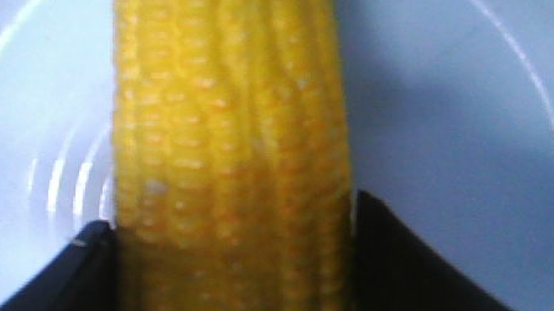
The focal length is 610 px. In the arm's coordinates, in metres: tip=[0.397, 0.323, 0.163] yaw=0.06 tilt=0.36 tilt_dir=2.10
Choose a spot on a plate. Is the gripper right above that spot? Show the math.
Plate: pixel (485, 48)
Going straight down, the gripper lands at: (245, 263)
Gap right in the picture ≈ 0.049 m
Gap up in the picture ≈ 0.041 m
Picture right, in the arm's axes = (cos(yaw), sin(yaw)) = (cos(0.06), sin(0.06)) = (0.998, 0.060)
Picture up, in the arm's axes = (-sin(yaw), cos(yaw)) = (-0.060, 0.998)
Move = gap right × picture right + gap up × picture up = 0.049 × (0.998, 0.060) + 0.041 × (-0.060, 0.998) = (0.046, 0.044) m
Target = tip + move = (0.397, 0.323) + (0.046, 0.044) = (0.443, 0.367) m
Length of the move = √(0.046² + 0.044²) = 0.064 m
Lined up (within 0.02 m)? 0.064 ≥ 0.02, so no
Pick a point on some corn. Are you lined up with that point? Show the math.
Corn: pixel (231, 153)
Going straight down, the gripper lands at: (245, 263)
Gap right in the picture ≈ 0.000 m
Gap up in the picture ≈ 0.023 m
Picture right, in the arm's axes = (cos(yaw), sin(yaw)) = (cos(0.06), sin(0.06)) = (0.998, 0.060)
Picture up, in the arm's axes = (-sin(yaw), cos(yaw)) = (-0.060, 0.998)
Move = gap right × picture right + gap up × picture up = 0.000 × (0.998, 0.060) + 0.023 × (-0.060, 0.998) = (-0.001, 0.023) m
Target = tip + move = (0.397, 0.323) + (-0.001, 0.023) = (0.396, 0.346) m
Length of the move = √((-0.001)² + 0.023²) = 0.023 m
Lined up (within 0.02 m)? 0.023 ≥ 0.02, so no
